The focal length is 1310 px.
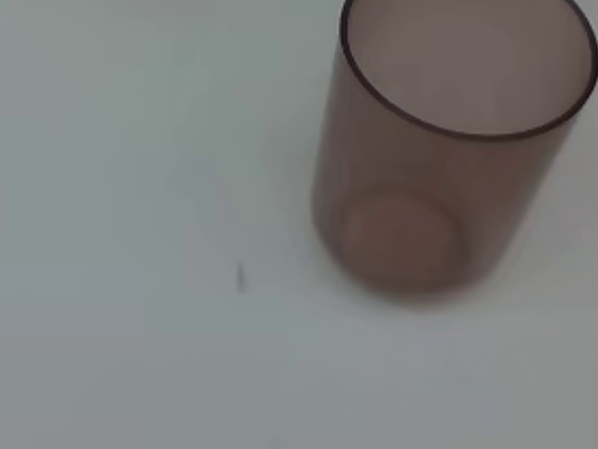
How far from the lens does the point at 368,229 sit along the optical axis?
38.9 centimetres

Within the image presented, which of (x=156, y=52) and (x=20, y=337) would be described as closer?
(x=20, y=337)

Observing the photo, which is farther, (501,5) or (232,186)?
(232,186)

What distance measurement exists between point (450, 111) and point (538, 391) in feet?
0.288

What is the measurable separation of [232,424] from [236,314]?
3.7 cm

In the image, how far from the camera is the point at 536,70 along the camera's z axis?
0.376 m

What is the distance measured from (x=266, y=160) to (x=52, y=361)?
0.337 feet

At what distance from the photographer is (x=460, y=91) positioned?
0.404m

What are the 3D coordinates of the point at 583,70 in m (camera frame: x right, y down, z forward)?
(0.074, -0.041, 0.353)

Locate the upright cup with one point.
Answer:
[452, 121]

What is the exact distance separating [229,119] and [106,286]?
0.079 metres

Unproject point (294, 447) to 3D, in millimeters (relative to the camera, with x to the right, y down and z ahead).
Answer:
(-2, 64, 386)

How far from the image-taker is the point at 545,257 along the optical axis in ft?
1.426

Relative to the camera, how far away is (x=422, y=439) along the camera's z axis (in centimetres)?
39.3

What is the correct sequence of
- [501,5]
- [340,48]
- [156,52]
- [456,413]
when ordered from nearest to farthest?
[340,48] → [501,5] → [456,413] → [156,52]

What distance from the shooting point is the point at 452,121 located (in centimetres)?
41.1

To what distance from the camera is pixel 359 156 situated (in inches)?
14.34

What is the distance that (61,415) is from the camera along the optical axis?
38.1 centimetres
